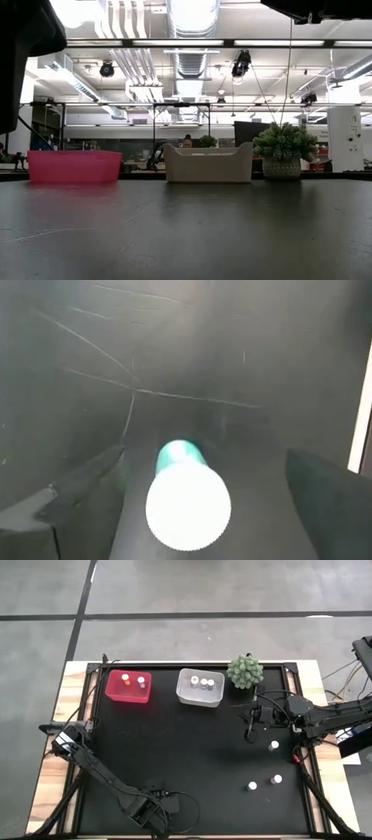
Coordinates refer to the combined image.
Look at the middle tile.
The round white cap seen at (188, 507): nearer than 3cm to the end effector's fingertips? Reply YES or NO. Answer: YES
